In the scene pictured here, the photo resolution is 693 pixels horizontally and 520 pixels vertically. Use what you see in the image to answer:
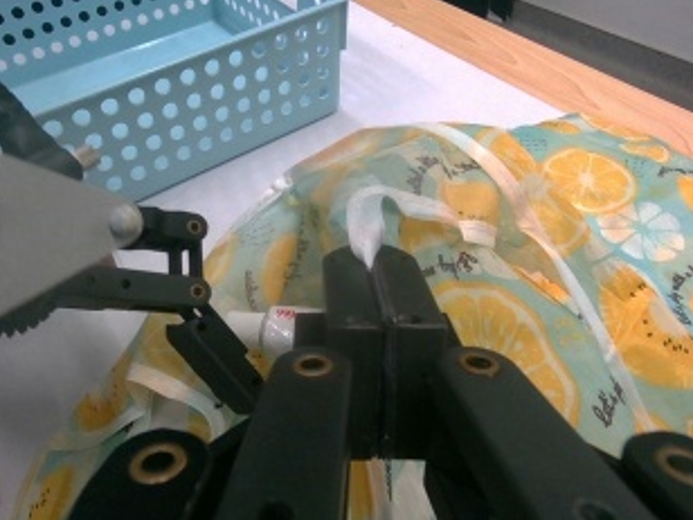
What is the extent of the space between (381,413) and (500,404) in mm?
24

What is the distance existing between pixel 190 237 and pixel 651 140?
303 millimetres

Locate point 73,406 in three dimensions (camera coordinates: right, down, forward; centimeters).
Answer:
(-12.4, 6.7, 21.5)

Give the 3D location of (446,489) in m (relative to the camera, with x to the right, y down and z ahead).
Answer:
(0.015, 0.033, 0.072)

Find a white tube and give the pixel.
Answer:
[277, 325]

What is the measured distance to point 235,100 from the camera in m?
0.29

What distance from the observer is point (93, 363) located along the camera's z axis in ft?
0.75

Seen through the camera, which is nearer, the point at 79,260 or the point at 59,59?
the point at 79,260

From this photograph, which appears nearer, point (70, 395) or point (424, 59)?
point (70, 395)

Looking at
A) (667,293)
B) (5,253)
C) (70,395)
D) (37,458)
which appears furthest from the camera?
(667,293)

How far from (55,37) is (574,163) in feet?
1.31

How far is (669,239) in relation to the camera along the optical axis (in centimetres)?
25.7

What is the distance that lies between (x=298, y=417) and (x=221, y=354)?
94 millimetres

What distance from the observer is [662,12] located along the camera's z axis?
1350 millimetres

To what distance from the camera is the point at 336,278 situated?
0.10 metres

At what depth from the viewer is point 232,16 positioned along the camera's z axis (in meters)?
0.42

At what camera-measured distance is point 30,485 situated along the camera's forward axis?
0.19m

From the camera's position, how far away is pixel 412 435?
0.08 meters
